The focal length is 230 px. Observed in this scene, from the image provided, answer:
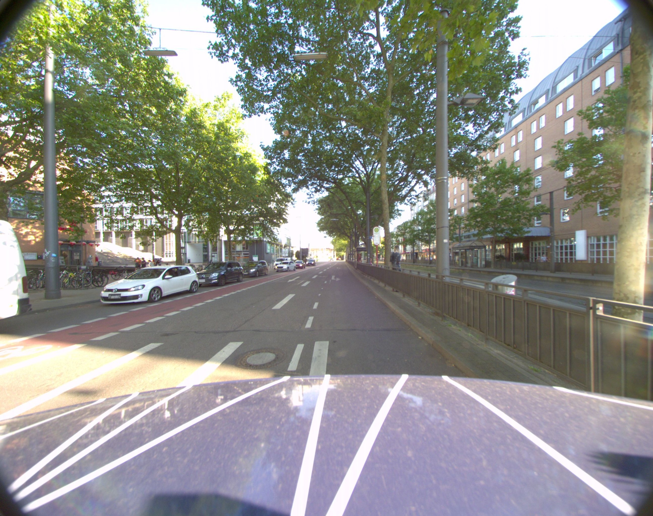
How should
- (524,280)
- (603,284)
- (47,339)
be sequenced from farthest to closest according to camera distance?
(524,280), (603,284), (47,339)

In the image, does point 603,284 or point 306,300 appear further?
point 603,284

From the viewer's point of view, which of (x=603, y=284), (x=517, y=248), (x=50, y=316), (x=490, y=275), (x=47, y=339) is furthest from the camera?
(x=517, y=248)

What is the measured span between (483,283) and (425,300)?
1148 centimetres

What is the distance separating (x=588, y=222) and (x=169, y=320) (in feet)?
133

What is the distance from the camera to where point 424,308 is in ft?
19.4

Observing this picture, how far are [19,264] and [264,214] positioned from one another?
966 inches

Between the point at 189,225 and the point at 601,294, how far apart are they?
122ft

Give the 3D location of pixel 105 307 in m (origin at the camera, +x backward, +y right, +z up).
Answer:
(-8.30, -8.05, -1.68)

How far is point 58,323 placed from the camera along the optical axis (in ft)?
22.2

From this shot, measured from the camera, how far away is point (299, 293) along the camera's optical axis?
11211 mm

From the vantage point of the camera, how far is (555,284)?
13.5 metres

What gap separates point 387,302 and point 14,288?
9470 millimetres

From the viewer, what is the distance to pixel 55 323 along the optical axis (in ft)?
22.3

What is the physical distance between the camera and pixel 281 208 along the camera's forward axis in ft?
110

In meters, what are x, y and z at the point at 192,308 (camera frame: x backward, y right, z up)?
(-8.34, -4.91, -1.75)

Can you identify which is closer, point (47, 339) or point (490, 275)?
point (47, 339)

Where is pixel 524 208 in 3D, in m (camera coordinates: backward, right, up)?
(-22.09, 18.93, 4.95)

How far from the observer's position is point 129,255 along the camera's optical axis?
53457mm

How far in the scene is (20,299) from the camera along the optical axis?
5255mm

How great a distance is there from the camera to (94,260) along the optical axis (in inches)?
1363

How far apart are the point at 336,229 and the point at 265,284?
119ft

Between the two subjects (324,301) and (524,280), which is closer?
(324,301)
